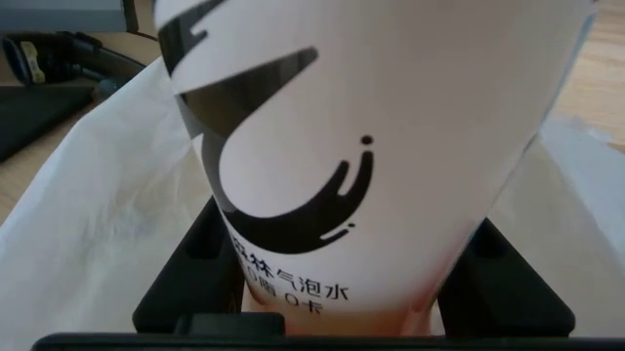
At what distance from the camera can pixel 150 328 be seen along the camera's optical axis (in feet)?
0.206

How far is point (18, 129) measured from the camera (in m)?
0.278

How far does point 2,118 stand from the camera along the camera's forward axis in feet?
0.929

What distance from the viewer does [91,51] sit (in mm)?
377

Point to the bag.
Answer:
(88, 195)

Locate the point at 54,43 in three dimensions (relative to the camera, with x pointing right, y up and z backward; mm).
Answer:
(-314, 159, -383)

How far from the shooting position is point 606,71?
24.8 cm

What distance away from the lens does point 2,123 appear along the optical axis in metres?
0.279

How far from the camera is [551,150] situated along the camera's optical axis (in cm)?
24.2

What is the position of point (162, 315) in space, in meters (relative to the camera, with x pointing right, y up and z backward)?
(-0.030, -0.029, -0.064)

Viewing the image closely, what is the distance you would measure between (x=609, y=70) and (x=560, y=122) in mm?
49

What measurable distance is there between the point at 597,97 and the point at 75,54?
546 mm

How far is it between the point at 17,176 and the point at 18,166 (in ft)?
0.058

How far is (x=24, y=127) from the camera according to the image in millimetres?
281
